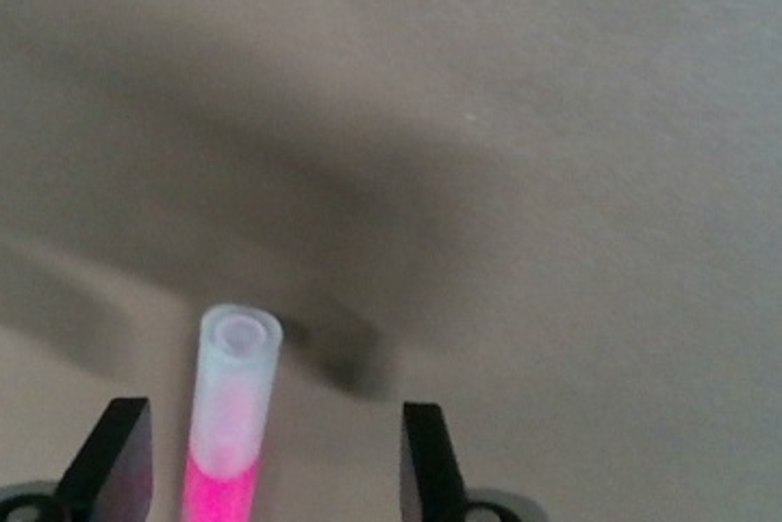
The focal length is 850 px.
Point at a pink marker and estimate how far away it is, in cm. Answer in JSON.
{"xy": [240, 340], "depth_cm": 16.4}
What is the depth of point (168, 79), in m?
0.139
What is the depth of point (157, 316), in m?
0.169
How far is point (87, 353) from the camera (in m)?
0.177
